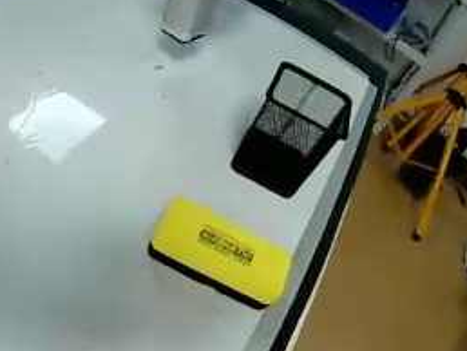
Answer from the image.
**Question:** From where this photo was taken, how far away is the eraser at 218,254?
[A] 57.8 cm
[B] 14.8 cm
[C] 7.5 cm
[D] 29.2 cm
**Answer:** D

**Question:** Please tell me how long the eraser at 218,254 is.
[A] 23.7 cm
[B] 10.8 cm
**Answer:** B

